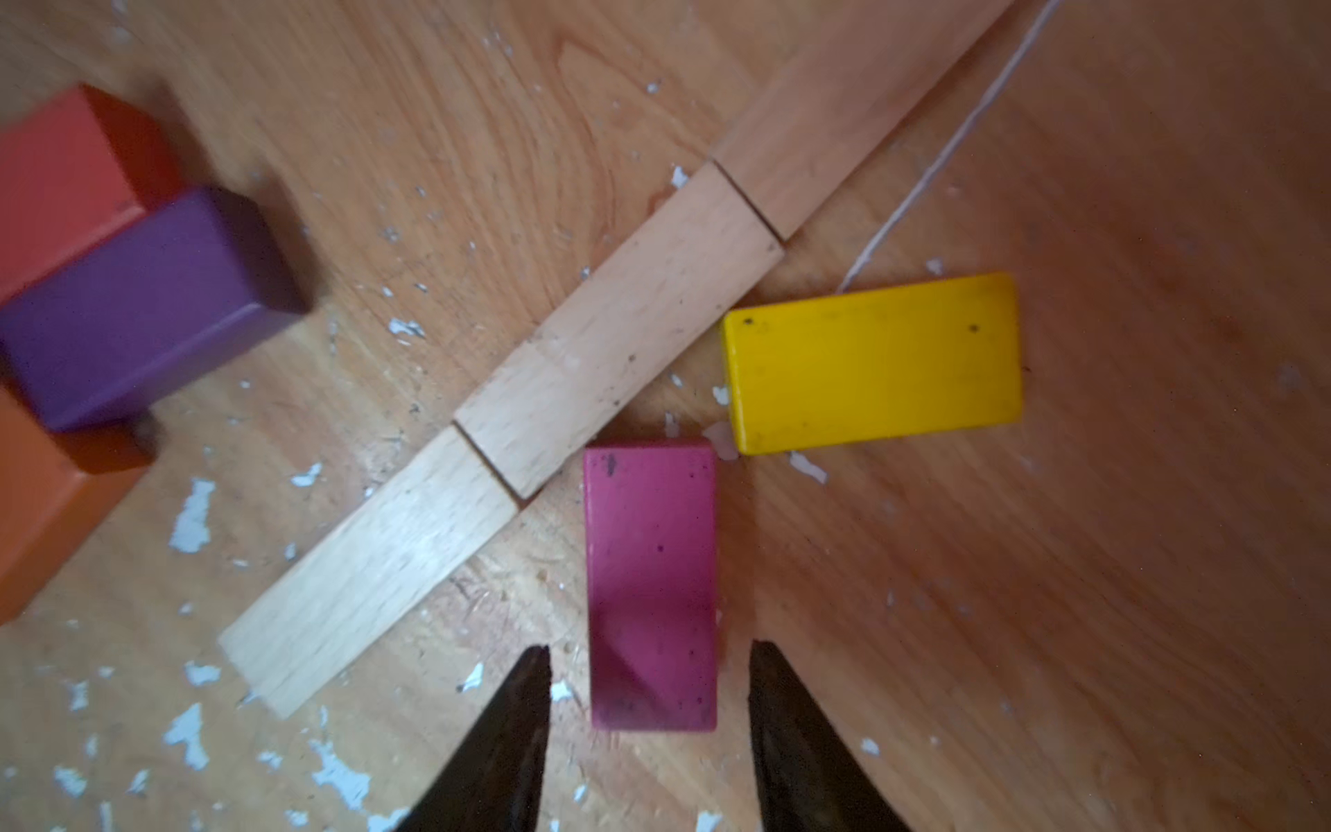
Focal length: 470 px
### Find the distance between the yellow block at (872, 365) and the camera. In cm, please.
Around 10.0 cm.

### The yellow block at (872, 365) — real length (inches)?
About 2.4 in, I think.

